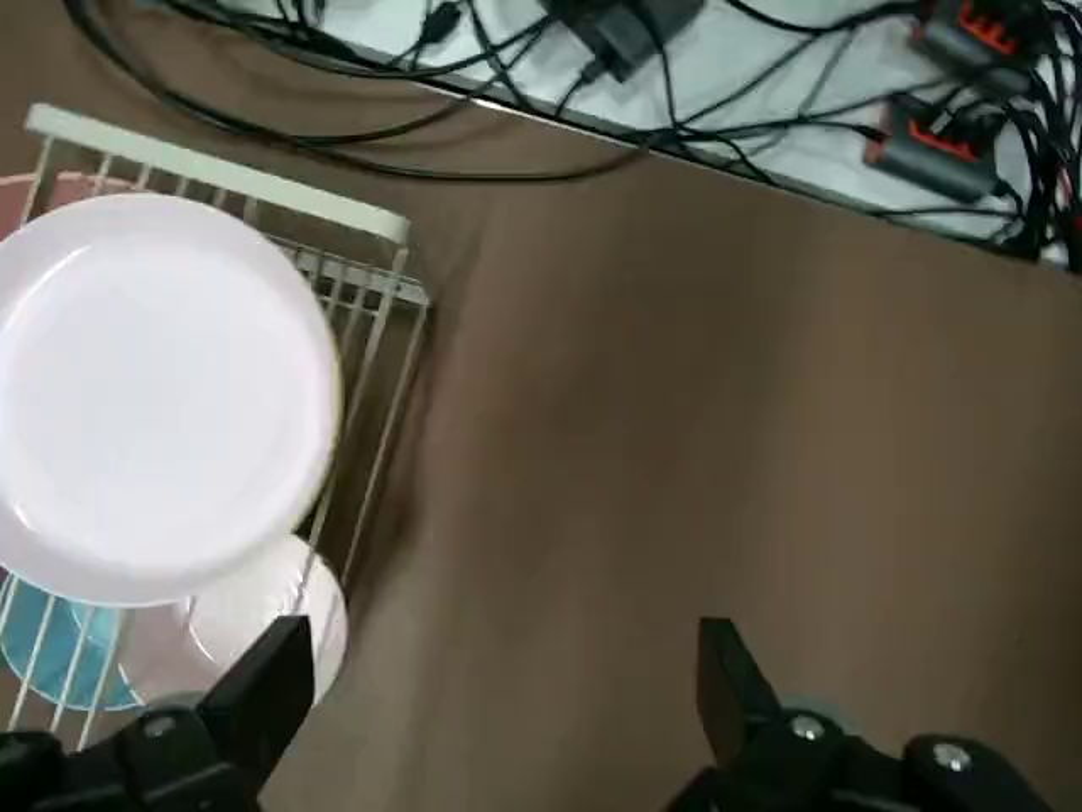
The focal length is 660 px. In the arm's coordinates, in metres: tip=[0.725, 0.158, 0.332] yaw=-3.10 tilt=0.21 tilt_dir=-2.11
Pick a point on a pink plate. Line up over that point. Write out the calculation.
Pink plate: pixel (245, 623)
Where the gripper would land: (487, 506)
Offset right in the image ≈ -0.145 m
Offset up in the image ≈ -0.061 m
Image right, in the arm's axes = (cos(yaw), sin(yaw)) = (cos(-3.10), sin(-3.10)) = (-0.999, -0.042)
Image up, in the arm's axes = (-sin(yaw), cos(yaw)) = (0.042, -0.999)
Move = offset right × image right + offset up × image up = -0.145 × (-0.999, -0.042) + (-0.061) × (0.042, -0.999) = (0.142, 0.067) m
New position = tip + move = (0.725, 0.158) + (0.142, 0.067) = (0.867, 0.225) m
Distance to move = √(0.142² + 0.067²) = 0.157 m
Lined up to begin with (within 0.02 m)? 0.157 ≥ 0.02, so no
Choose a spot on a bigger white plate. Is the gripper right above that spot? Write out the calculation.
Bigger white plate: pixel (163, 398)
Where the gripper would land: (487, 506)
Offset right in the image ≈ -0.151 m
Offset up in the image ≈ 0.065 m
Image right, in the arm's axes = (cos(yaw), sin(yaw)) = (cos(-3.10), sin(-3.10)) = (-0.999, -0.042)
Image up, in the arm's axes = (-sin(yaw), cos(yaw)) = (0.042, -0.999)
Move = offset right × image right + offset up × image up = -0.151 × (-0.999, -0.042) + 0.065 × (0.042, -0.999) = (0.154, -0.059) m
New position = tip + move = (0.725, 0.158) + (0.154, -0.059) = (0.879, 0.099) m
Distance to move = √(0.154² + (-0.059)²) = 0.165 m
Lined up (within 0.02 m)? 0.165 ≥ 0.02, so no
